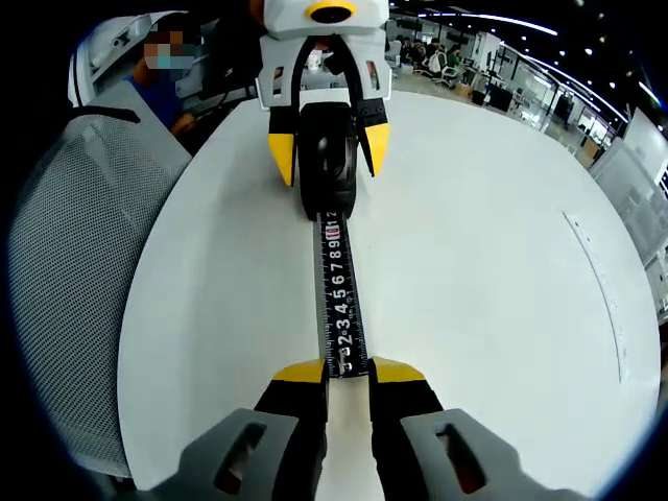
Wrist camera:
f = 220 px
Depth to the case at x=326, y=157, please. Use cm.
It's 14.2 cm away.
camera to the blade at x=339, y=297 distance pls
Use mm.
The depth is 139 mm.
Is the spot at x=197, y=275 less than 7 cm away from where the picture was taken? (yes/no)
no
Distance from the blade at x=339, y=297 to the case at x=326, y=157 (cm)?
It comes to 9.5 cm.
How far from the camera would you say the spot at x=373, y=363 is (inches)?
Roughly 4.0 in.
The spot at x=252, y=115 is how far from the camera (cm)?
34.6 cm, roughly.
